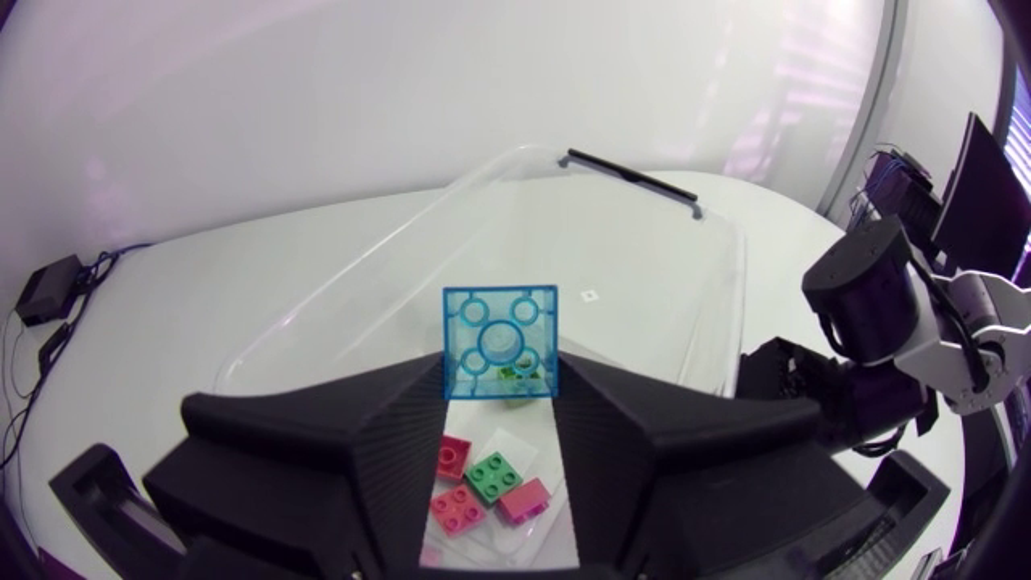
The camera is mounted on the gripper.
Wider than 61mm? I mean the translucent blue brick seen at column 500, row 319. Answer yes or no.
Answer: no
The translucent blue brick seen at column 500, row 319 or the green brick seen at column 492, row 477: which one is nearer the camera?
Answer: translucent blue brick
